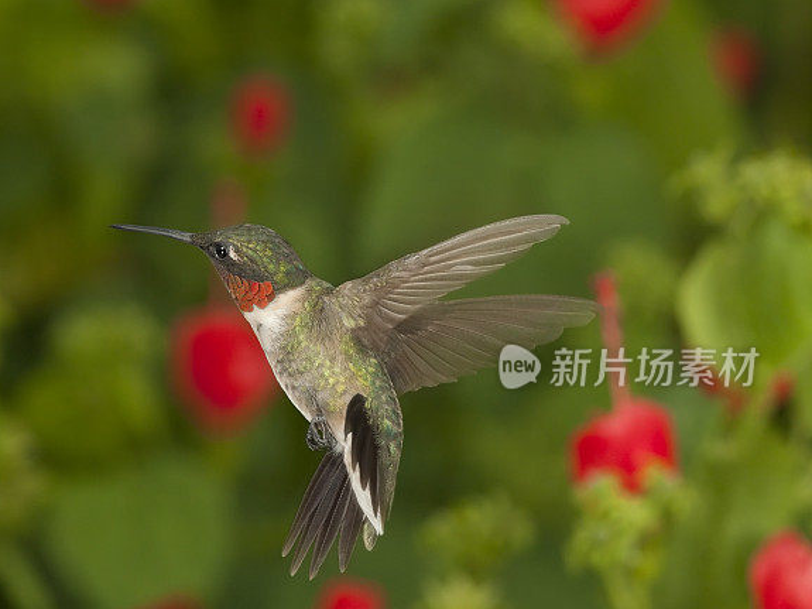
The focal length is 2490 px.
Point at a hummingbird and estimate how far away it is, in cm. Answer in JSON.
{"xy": [376, 355], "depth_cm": 41.4}
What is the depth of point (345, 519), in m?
0.397
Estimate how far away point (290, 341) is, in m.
0.393
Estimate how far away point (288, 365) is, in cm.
39.3
